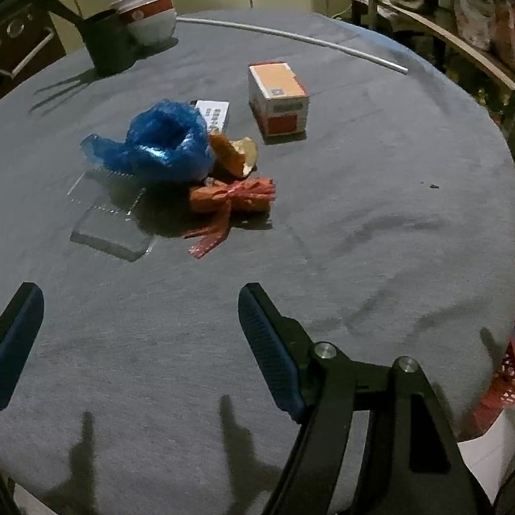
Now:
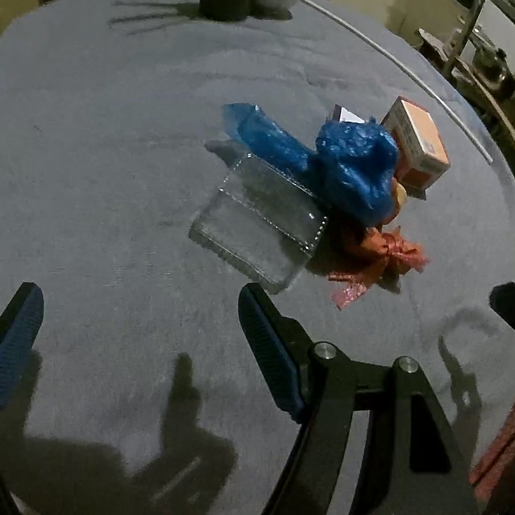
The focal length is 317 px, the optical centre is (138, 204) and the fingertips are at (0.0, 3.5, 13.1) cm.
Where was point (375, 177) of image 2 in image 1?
[170, 142]
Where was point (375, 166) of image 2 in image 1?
[171, 134]
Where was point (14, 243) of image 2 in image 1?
out of view
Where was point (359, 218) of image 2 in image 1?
[171, 180]
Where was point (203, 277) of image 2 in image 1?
[78, 264]
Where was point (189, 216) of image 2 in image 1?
[70, 228]
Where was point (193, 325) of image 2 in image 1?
[71, 297]
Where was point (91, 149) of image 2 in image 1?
[11, 206]
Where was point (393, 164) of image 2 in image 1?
[196, 124]
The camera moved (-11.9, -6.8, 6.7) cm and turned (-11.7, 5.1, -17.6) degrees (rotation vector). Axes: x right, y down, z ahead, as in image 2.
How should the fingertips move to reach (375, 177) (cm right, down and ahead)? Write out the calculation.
In image 1: (170, 142)
Lens distortion: too large to triangulate
Estimated depth ≈ 15.4 cm
Right of the camera ≈ 14.5 cm
Down from the camera ≈ -1.7 cm
Offset = (right, down, depth) − fingertips = (14.5, -1.7, 15.4) − (0.0, 3.5, 13.1) = (14.5, -5.2, 2.3) cm
Is that point where the fingertips would close? no
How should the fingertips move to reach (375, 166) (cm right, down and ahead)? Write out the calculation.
In image 1: (171, 134)
Lens distortion: too large to triangulate
Estimated depth ≈ 15.3 cm
Right of the camera ≈ 14.4 cm
Down from the camera ≈ -2.3 cm
Offset = (right, down, depth) − fingertips = (14.4, -2.3, 15.3) − (0.0, 3.5, 13.1) = (14.4, -5.8, 2.2) cm
Is that point where the fingertips would close? no
